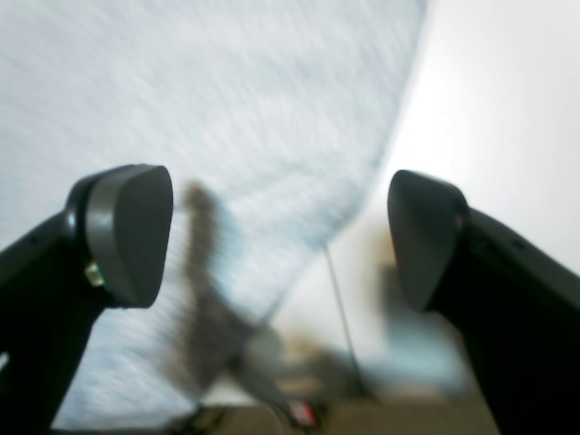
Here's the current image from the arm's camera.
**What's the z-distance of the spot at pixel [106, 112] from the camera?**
Somewhere near 6 inches.

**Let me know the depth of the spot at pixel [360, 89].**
The spot at pixel [360, 89] sits about 4 inches away.

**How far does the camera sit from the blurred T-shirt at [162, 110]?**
5 inches, roughly.

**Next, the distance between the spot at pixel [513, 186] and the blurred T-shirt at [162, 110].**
Approximately 5 inches.

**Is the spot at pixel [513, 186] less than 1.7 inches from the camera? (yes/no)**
No.

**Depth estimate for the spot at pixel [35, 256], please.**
I'd estimate 2 inches.

